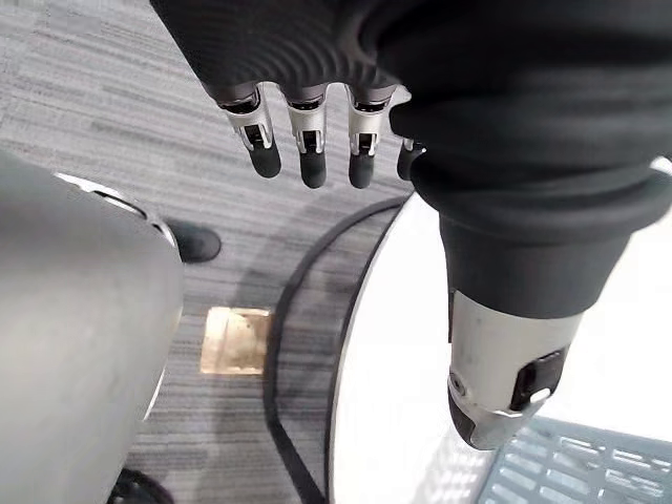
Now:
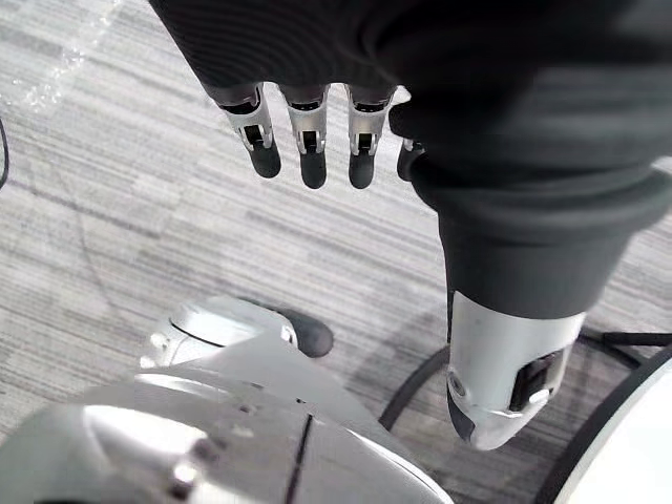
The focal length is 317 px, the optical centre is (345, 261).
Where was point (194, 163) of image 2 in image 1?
[14, 72]
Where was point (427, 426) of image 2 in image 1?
[321, 299]
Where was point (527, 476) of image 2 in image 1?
hidden
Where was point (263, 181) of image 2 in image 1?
[103, 87]
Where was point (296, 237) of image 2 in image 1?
[158, 146]
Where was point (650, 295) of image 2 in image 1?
hidden
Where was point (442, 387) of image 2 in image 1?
[331, 267]
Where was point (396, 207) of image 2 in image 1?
hidden
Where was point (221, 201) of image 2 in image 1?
[56, 113]
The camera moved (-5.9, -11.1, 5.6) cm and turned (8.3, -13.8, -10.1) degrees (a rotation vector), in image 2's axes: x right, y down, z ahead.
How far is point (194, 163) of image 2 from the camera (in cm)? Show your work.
Match in image 1: (14, 72)
Lens distortion: too large to triangulate
Depth ~ 57.8 cm
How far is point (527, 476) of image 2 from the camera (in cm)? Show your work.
Match in image 1: hidden, so can't triangulate
Depth ~ 55.7 cm
